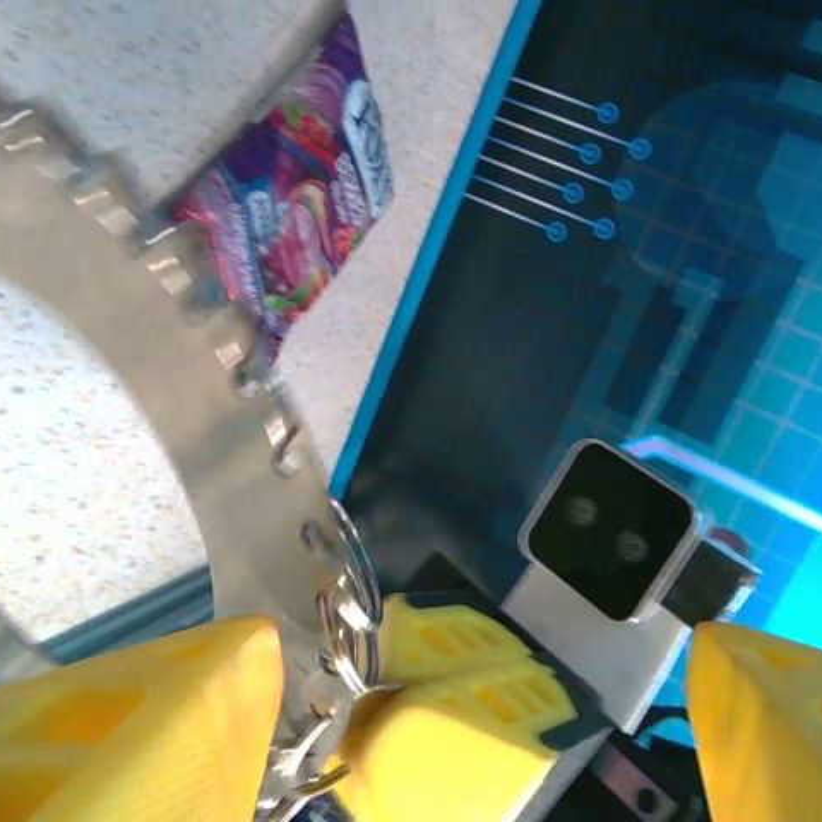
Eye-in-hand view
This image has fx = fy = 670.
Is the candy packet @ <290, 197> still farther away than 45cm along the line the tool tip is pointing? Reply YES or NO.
NO
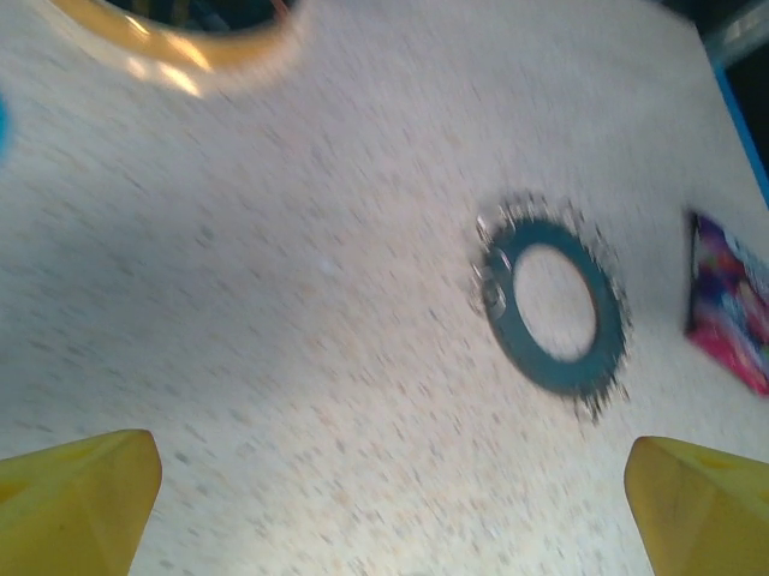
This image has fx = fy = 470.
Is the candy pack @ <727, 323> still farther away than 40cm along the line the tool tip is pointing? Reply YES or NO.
NO
